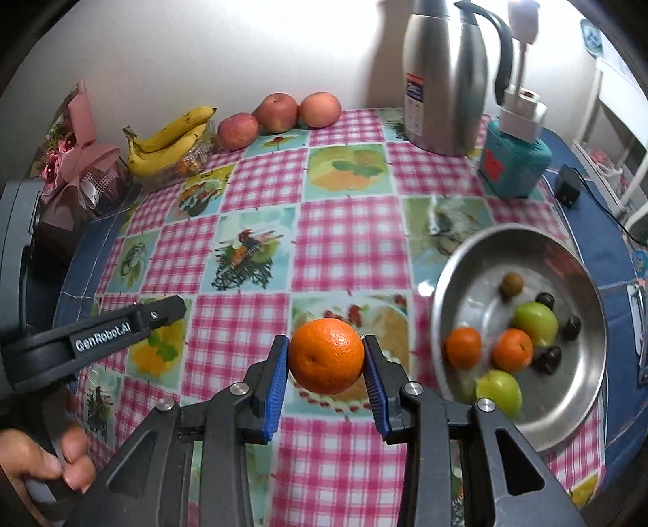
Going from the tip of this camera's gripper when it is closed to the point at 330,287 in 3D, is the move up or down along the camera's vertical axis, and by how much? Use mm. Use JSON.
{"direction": "up", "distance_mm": 28}

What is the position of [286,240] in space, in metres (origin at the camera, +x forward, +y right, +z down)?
(0.286, -0.043, -0.045)

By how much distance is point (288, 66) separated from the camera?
0.324 metres

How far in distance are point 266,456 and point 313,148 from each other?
0.412 meters

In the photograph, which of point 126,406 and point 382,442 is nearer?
point 382,442

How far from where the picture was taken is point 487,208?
255 mm

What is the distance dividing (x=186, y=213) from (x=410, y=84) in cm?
38.8

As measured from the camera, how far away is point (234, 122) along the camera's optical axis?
35.8cm

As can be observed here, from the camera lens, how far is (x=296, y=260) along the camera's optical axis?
0.890ft

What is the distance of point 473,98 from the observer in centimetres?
21.9

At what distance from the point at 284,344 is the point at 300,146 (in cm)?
35.4

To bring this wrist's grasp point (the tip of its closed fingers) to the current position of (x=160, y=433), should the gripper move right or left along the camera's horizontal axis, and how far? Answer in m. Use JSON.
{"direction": "left", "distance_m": 0.049}

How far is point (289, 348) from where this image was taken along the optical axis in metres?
0.109

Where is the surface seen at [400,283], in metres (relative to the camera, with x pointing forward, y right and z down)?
(0.238, 0.077, 0.004)

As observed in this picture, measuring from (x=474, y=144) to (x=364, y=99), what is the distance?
0.224 meters

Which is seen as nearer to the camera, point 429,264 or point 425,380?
point 425,380

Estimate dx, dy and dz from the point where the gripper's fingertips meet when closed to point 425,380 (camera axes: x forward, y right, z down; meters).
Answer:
(0.065, 0.090, 0.054)

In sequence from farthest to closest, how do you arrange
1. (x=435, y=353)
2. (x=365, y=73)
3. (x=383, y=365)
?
(x=365, y=73) → (x=435, y=353) → (x=383, y=365)

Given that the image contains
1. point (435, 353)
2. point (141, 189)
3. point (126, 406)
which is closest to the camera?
point (435, 353)

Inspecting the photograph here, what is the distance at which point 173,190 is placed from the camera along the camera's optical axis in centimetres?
39.6

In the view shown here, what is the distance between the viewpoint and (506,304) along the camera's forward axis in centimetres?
20.5

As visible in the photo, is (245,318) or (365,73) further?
(365,73)

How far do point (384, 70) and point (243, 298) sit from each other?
44.8 cm

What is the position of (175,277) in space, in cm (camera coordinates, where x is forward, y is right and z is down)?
(29.9, -20.1, -0.2)

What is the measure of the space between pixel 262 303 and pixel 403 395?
204mm

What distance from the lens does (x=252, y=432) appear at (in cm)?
6.5

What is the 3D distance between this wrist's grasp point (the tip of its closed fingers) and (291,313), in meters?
0.121
